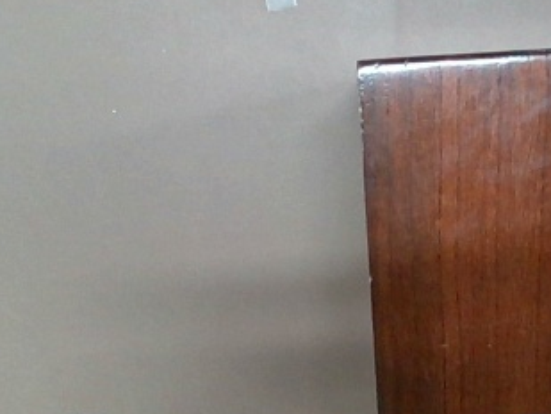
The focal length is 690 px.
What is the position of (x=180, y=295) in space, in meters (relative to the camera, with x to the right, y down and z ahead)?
(-0.077, 0.073, 0.592)

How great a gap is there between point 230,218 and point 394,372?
0.250 m

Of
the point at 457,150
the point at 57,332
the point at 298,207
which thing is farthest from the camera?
the point at 57,332

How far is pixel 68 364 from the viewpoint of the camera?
2.010 feet

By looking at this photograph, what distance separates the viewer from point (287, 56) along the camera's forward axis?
555 millimetres

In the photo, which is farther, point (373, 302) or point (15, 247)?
point (15, 247)

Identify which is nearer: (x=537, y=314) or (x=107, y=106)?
(x=537, y=314)

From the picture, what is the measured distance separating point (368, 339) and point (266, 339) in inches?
3.36

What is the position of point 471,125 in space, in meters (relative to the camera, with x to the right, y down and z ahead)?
(0.100, -0.041, 0.342)

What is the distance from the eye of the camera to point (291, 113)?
561 mm

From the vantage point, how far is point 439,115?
13.52 inches

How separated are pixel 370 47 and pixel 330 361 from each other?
26.2cm

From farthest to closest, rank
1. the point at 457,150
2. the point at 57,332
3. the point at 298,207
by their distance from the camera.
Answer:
the point at 57,332, the point at 298,207, the point at 457,150

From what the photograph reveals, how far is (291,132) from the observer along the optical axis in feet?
1.848

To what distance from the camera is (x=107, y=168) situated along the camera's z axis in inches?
23.06

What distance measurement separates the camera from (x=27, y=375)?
24.35 inches

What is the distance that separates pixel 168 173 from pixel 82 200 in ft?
0.248

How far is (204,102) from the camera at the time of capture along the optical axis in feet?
1.865

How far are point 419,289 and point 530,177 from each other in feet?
0.266

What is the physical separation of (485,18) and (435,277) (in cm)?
27.2

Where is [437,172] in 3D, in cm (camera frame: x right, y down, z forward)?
(8.3, -1.8, 34.7)

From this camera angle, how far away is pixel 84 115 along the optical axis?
1.909 feet

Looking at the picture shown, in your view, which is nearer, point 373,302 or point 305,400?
point 373,302
